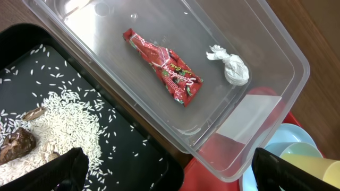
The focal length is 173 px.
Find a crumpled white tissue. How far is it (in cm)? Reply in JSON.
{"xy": [231, 66], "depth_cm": 27.4}
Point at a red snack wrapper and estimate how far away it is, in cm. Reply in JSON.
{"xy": [165, 66], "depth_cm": 25.3}
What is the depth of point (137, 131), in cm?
25.2
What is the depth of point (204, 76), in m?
0.287
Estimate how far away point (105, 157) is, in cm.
23.8
